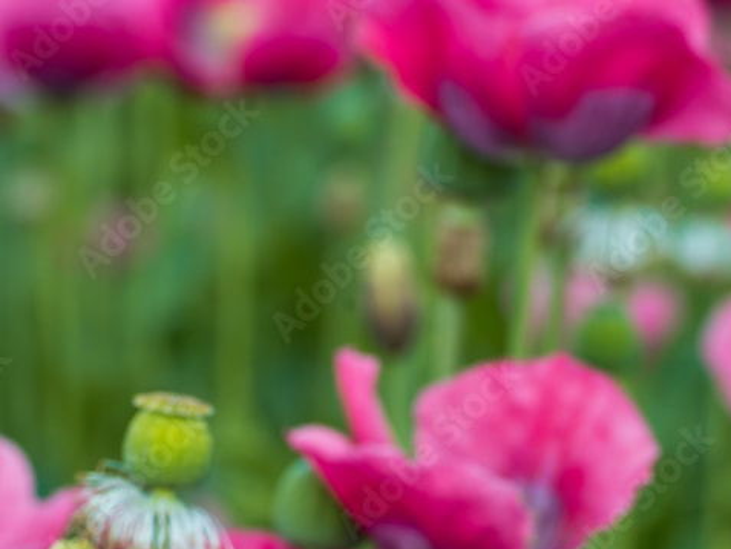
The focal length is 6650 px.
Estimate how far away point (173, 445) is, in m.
1.533
